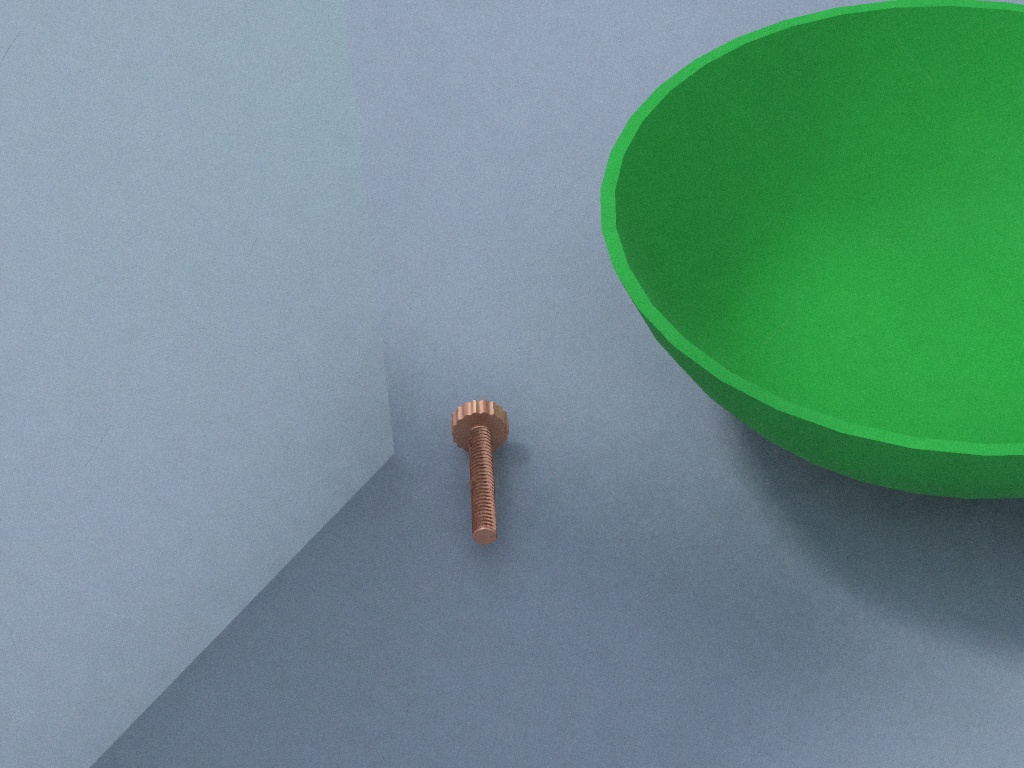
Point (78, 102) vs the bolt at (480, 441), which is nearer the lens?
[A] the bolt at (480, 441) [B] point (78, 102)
B

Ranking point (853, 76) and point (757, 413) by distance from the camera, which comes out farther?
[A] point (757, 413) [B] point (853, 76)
B

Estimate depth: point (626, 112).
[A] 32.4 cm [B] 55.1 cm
B

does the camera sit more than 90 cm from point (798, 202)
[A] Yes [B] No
B

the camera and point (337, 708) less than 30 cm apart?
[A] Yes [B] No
B

